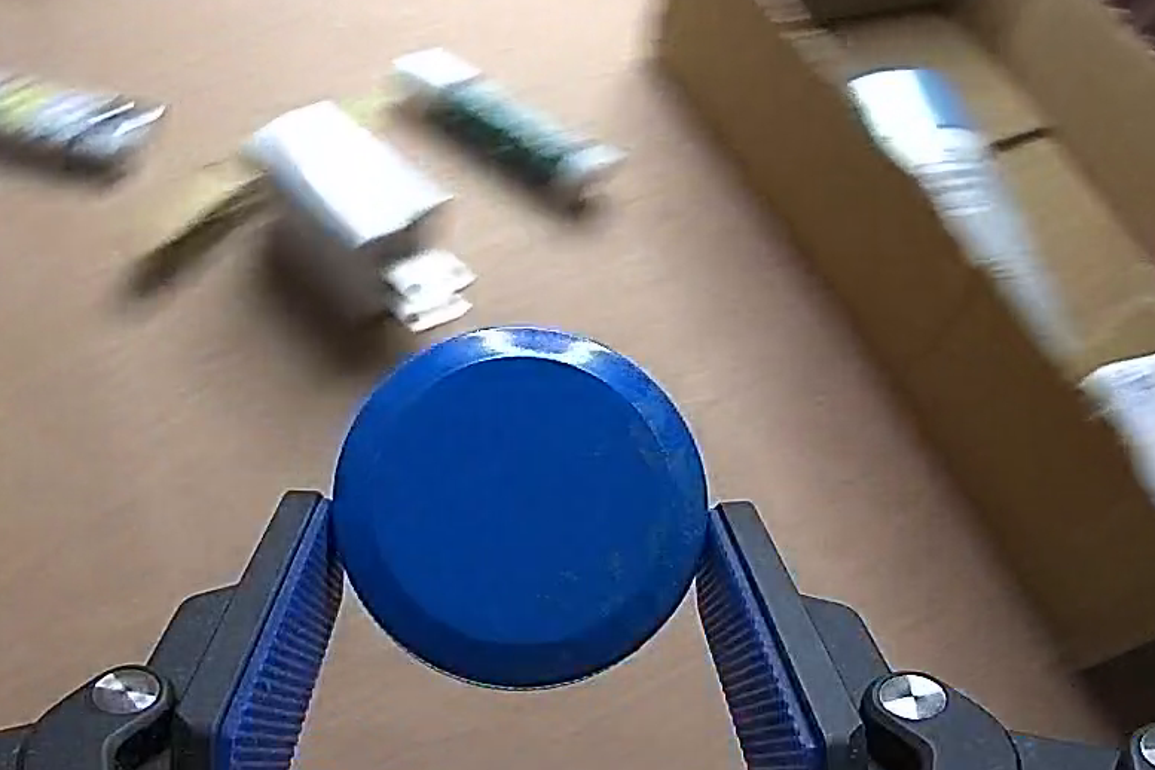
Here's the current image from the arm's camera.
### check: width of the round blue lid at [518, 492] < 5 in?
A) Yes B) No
A

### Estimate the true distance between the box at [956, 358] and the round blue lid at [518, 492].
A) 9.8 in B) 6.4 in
B

